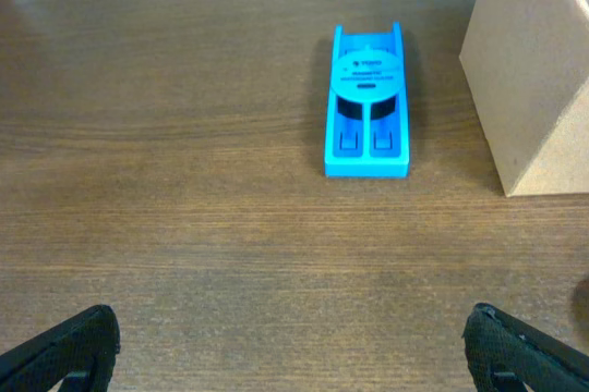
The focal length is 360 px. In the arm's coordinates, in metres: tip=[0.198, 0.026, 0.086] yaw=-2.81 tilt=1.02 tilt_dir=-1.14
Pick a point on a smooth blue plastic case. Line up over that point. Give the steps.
Smooth blue plastic case: at (368, 136)
Spot straight below the gripper: (321, 367)
Offset right in the picture ≈ 0.036 m
Offset up in the picture ≈ 0.132 m
Picture right, in the arm's axes = (cos(yaw), sin(yaw)) = (cos(-2.81), sin(-2.81)) = (-0.946, -0.326)
Picture up, in the arm's axes = (-sin(yaw), cos(yaw)) = (0.326, -0.946)
Move = offset right × picture right + offset up × picture up = 0.036 × (-0.946, -0.326) + 0.132 × (0.326, -0.946) = (0.009, -0.137) m
Goal = tip + move = (0.198, 0.026) + (0.009, -0.137) = (0.207, -0.111) m
Length of the move = √(0.009² + (-0.137)²) = 0.137 m
Already lined up (within 0.02 m)? 0.137 ≥ 0.02, so no
